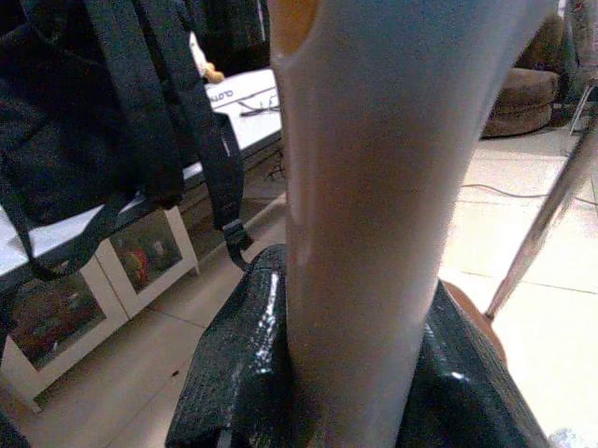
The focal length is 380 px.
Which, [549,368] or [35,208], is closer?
[35,208]

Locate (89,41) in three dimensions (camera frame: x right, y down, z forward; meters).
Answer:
(-0.218, -0.186, 0.390)

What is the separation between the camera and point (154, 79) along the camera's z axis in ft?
1.33

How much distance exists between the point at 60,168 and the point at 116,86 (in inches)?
5.29

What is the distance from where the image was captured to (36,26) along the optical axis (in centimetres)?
37.1

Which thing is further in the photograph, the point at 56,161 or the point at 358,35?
the point at 56,161

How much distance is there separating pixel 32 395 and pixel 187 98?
104.0 cm

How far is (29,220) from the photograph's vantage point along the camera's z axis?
459 millimetres

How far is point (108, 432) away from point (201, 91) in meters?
0.92

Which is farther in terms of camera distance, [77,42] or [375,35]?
[77,42]

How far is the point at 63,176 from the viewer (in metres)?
0.45

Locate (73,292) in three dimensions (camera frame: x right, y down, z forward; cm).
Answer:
(-66.1, 20.3, 110.0)

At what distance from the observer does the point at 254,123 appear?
0.77 metres

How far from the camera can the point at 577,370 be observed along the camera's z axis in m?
0.88

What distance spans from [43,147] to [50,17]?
140mm

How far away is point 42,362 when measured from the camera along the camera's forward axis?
1.05m

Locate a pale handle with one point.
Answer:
(365, 186)

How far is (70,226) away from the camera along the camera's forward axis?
457mm
